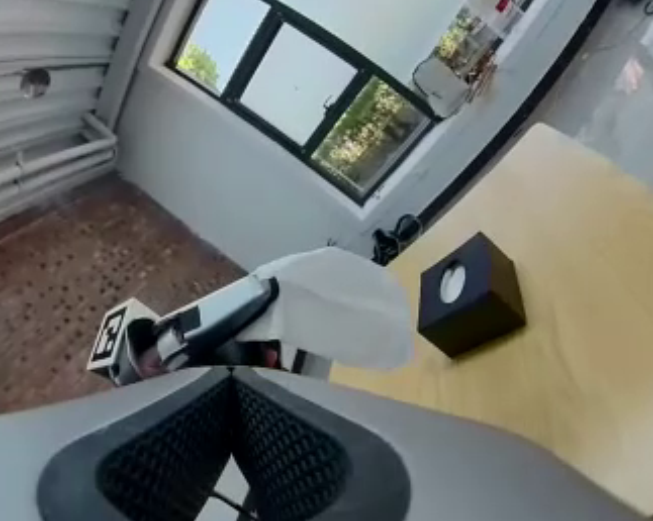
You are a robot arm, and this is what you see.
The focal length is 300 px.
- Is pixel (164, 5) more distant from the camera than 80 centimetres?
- yes
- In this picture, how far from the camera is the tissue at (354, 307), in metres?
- 0.226 metres
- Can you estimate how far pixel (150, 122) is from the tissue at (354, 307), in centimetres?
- 275.1 centimetres
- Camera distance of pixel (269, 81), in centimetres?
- 219.4 centimetres
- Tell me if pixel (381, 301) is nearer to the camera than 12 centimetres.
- no
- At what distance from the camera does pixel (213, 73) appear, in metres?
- 2.170 metres
